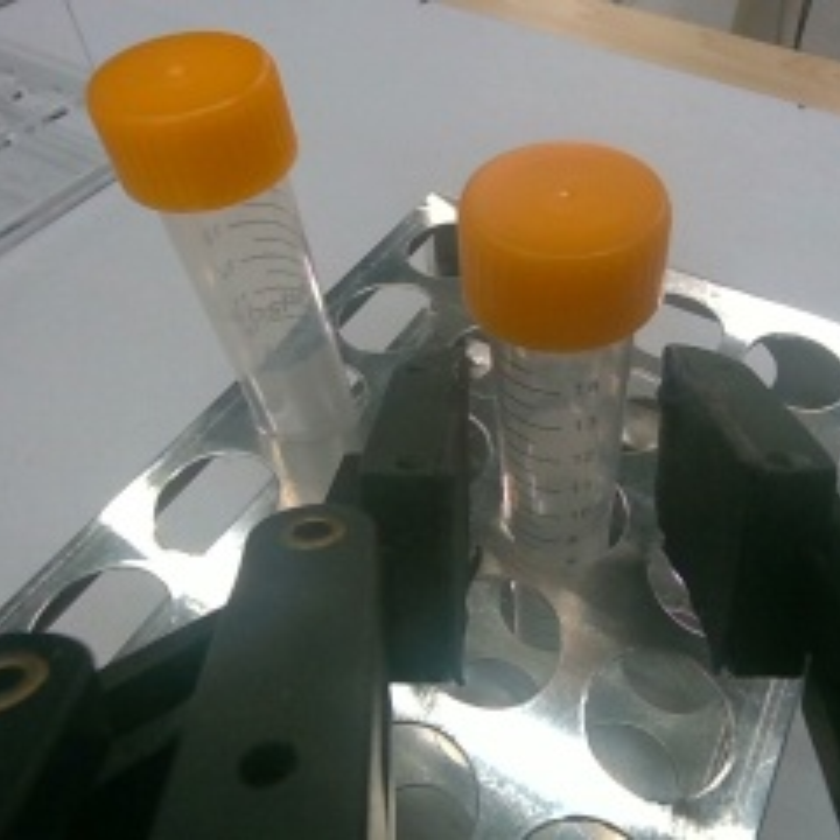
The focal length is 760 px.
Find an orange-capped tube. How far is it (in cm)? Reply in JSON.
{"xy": [565, 204], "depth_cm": 6.5}
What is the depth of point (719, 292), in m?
0.148
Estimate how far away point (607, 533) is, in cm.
10.0
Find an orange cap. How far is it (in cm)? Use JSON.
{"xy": [187, 110], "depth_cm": 7.9}
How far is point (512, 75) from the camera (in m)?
0.353
